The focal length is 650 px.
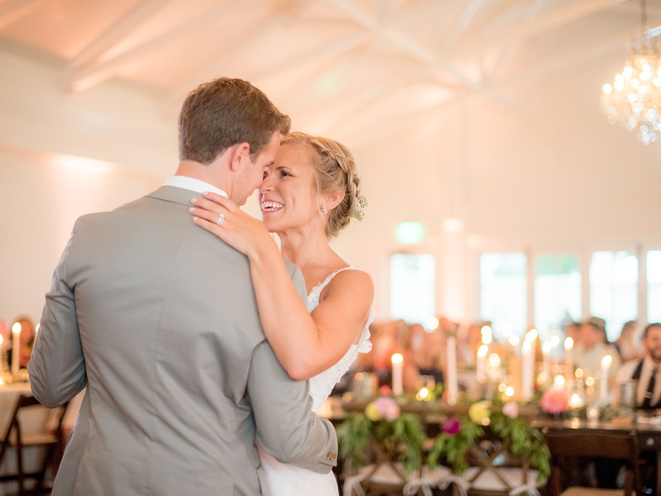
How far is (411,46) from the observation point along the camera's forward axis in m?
8.45

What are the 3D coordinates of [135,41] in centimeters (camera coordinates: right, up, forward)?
(-213, 225, 704)

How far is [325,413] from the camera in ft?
15.2

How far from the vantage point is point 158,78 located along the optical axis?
819 centimetres

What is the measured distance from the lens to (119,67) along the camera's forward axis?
22.8 feet

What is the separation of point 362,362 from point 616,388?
11.7 feet

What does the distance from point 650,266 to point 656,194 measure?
1.17m

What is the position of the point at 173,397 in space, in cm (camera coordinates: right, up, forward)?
(-31, -30, 129)

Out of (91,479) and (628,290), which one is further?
(628,290)

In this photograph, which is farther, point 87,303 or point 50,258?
point 50,258

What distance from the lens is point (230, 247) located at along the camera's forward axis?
52.9 inches

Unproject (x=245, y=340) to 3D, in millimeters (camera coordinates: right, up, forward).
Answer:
(-170, -186, 1299)

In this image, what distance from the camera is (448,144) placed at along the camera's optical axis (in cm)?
1201

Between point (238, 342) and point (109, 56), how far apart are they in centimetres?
666

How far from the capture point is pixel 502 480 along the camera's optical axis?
4050mm

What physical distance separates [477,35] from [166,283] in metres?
8.82

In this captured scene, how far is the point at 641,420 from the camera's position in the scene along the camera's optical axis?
4740mm

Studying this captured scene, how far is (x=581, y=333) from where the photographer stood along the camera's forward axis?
311 inches

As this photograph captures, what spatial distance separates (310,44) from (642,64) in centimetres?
394

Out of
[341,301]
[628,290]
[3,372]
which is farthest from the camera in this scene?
[628,290]

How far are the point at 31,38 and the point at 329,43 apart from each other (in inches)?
128

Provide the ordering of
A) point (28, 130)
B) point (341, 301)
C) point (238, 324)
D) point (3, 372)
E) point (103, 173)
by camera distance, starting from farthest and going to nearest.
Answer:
point (103, 173) > point (28, 130) > point (3, 372) > point (341, 301) > point (238, 324)

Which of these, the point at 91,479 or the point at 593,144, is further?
the point at 593,144
